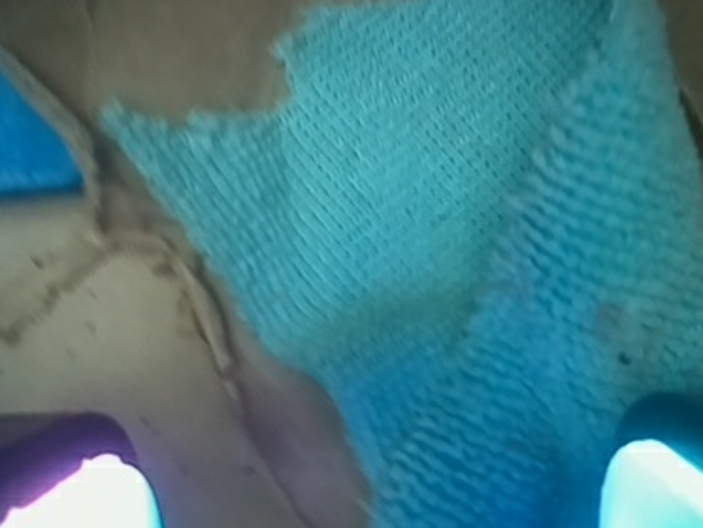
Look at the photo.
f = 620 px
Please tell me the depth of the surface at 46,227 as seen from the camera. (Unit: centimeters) 9.8
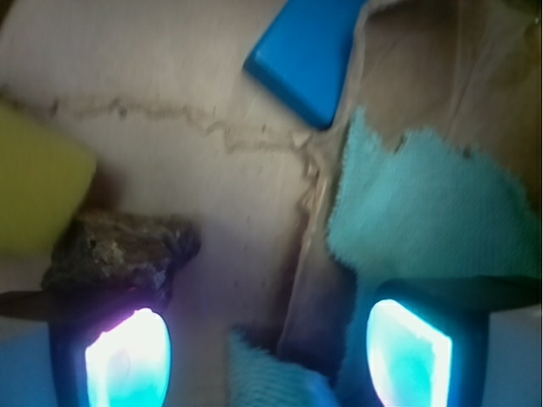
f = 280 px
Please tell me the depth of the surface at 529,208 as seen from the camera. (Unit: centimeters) 8.4
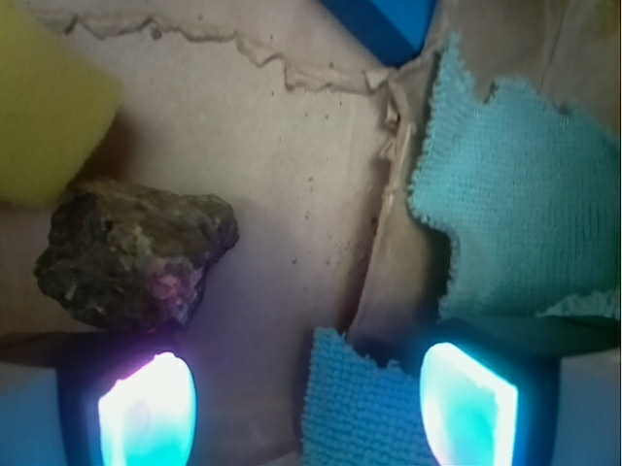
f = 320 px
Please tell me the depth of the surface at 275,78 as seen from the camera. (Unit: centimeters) 8.2
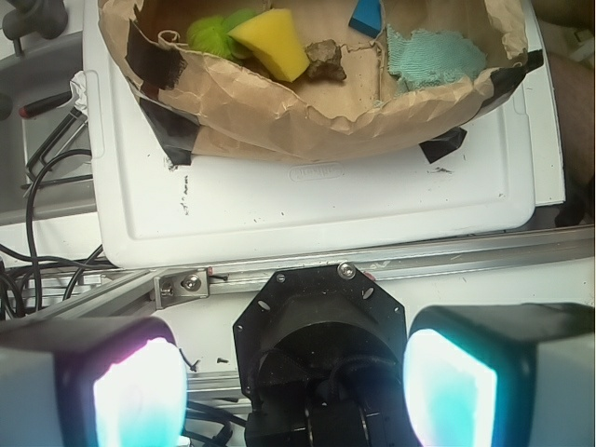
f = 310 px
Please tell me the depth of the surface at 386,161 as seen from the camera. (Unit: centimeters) 28.4
